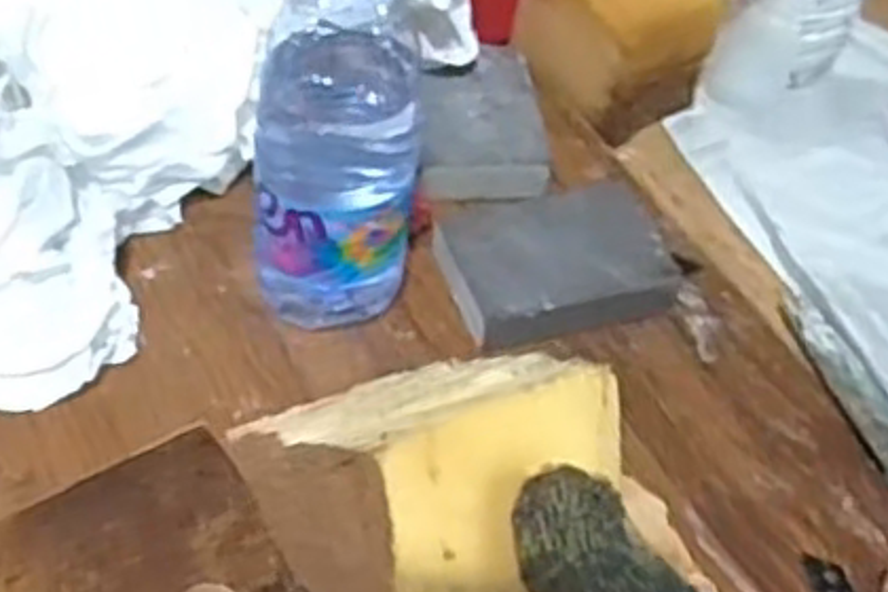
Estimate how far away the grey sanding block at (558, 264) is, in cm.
58.2
